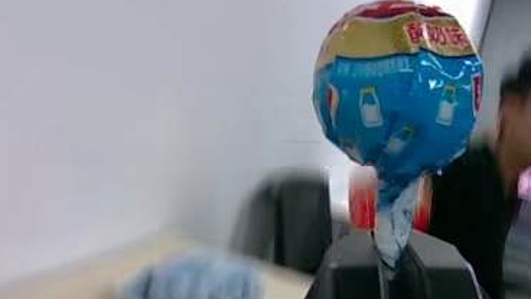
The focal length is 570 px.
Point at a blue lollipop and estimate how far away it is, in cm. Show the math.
Position in the image: (396, 106)
Edges: (344, 152), (481, 88)
Apparent size = √((481 − 344)² + (152 − 88)²) = 151 px
Real size ≈ 2.4 cm
Depth = focal length × real size / apparent size = 570 × 2.4 / 151 = 9.1 cm
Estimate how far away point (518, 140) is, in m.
1.02
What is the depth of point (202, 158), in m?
0.87
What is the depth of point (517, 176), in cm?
104.8
